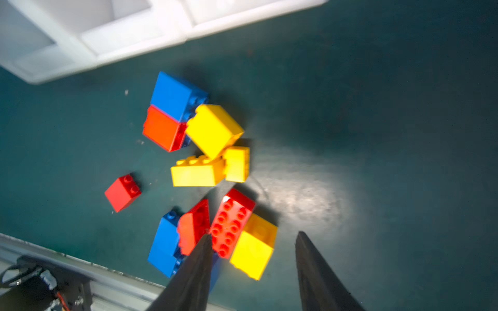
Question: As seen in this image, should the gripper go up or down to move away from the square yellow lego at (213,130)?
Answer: down

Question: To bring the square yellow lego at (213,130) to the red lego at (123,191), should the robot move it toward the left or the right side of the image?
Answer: left

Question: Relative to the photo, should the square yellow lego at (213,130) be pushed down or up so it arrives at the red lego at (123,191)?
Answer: down

